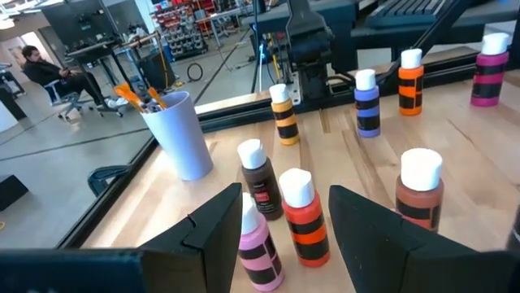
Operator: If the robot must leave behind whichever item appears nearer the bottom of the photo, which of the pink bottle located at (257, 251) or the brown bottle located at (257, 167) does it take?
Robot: The brown bottle
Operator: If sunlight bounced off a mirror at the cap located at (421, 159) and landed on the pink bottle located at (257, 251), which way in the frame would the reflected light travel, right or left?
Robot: Left
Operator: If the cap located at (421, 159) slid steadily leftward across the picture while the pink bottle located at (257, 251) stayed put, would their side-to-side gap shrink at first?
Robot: Yes
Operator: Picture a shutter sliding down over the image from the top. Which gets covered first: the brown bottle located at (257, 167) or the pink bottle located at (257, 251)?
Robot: The brown bottle
